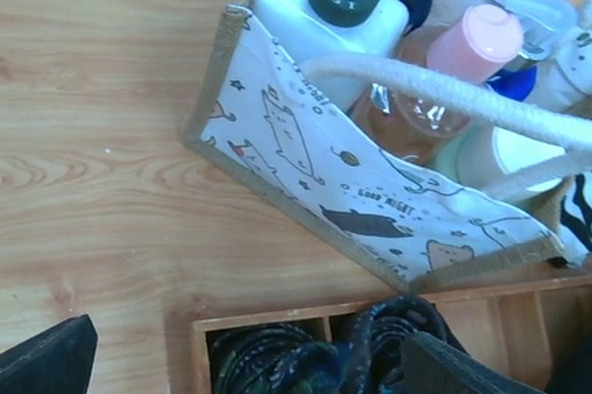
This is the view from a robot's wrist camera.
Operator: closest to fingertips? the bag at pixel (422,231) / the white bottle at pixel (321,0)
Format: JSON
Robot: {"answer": "white bottle"}
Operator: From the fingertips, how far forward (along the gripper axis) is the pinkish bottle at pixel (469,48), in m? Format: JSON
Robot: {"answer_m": 0.141}
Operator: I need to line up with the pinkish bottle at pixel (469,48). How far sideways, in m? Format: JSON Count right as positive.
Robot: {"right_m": 0.093}
